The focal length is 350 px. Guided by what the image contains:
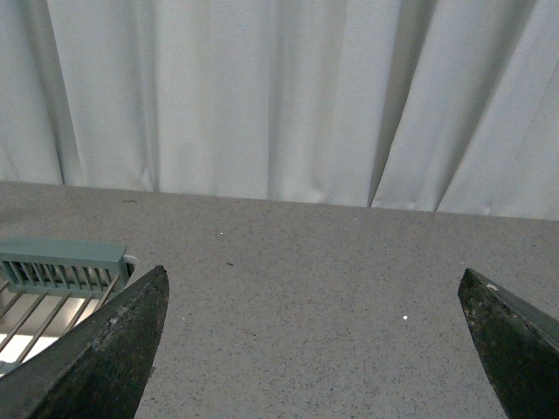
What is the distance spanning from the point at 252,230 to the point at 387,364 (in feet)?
0.934

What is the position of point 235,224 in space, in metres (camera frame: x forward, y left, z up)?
(0.581, 0.072, -0.017)

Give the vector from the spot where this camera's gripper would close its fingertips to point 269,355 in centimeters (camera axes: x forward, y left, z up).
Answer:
(28.0, 1.9, -13.3)

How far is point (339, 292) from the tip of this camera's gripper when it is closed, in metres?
0.381

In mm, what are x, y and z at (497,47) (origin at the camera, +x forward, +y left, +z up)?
(499, -316, 242)

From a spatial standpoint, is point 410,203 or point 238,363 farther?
point 410,203

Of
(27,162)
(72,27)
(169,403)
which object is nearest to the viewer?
(169,403)

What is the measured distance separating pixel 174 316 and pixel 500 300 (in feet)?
1.290

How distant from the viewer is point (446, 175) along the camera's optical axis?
0.620m

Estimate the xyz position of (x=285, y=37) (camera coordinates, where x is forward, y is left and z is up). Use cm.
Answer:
(50.5, -0.9, 25.9)

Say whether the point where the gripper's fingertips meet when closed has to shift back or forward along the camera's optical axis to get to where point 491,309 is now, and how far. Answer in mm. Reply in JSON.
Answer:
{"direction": "back", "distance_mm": 17}

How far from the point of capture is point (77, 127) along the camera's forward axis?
0.576 m

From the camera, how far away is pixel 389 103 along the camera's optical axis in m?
0.549

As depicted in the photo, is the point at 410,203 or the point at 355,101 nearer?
the point at 355,101

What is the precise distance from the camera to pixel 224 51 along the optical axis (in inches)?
19.95

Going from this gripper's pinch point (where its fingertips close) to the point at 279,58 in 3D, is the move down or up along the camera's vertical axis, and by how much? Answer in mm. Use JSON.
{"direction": "up", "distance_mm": 256}

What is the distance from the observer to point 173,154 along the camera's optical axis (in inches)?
24.01

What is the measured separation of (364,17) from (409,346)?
1.408ft

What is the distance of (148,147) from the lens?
618 mm

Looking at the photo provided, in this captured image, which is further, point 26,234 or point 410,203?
point 410,203

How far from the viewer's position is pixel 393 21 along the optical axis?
0.472 metres

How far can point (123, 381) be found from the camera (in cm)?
7.7

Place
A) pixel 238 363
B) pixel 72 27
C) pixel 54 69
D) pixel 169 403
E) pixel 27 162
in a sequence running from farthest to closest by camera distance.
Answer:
pixel 27 162 > pixel 54 69 > pixel 72 27 > pixel 238 363 > pixel 169 403

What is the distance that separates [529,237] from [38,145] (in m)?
0.875

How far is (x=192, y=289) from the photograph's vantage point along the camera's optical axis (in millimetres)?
455

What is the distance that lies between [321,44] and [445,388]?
0.466 m

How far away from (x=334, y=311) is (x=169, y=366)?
20.4 centimetres
